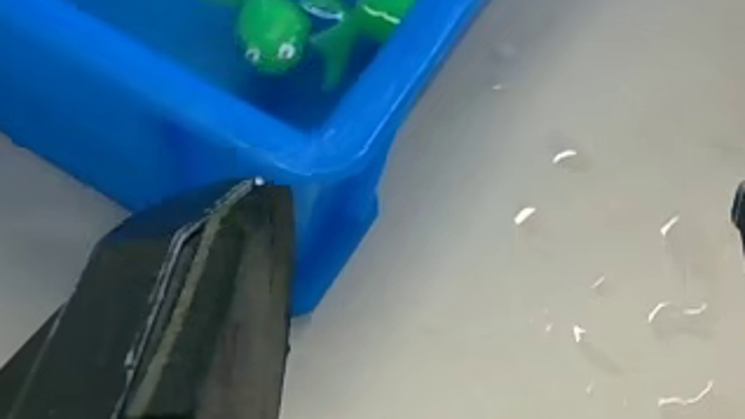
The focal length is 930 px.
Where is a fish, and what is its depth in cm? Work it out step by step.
Pixel: (296, 15)
Edges: (237, 33), (310, 33)
Size in pixels = 310 - 237 = 73 px
Actual size: about 1.6 cm
Depth = focal length * actual size / size in pixels = 930 * 1.6 / 73 = 20.4 cm
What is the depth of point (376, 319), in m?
0.192
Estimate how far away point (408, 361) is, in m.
0.190
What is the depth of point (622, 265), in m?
0.218
